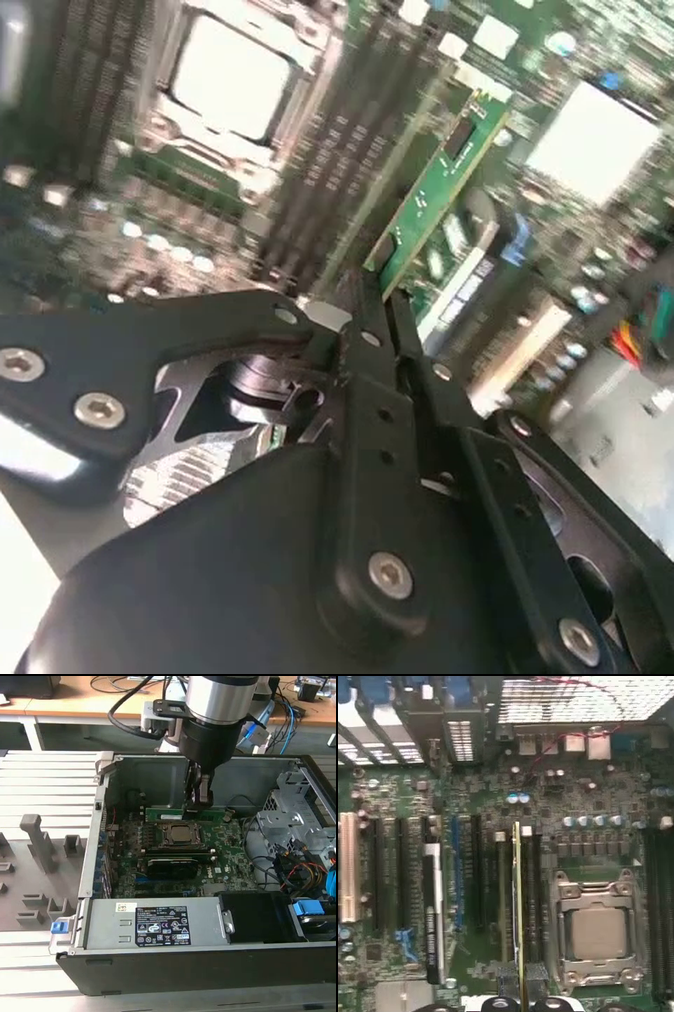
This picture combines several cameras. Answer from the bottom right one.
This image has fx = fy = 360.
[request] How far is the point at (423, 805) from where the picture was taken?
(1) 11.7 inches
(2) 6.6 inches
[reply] 1
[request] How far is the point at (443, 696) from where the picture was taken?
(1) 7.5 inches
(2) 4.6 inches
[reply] 1
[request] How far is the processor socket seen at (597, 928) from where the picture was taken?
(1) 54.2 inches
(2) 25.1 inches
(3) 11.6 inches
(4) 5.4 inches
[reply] 3
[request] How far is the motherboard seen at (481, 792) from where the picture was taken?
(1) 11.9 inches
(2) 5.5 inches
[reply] 1
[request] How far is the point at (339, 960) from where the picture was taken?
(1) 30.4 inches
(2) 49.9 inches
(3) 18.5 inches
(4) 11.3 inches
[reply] 4
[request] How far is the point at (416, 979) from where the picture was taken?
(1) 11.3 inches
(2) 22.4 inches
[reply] 1
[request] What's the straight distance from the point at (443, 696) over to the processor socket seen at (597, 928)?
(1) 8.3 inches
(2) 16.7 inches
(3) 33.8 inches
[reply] 1
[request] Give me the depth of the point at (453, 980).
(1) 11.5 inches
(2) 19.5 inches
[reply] 1
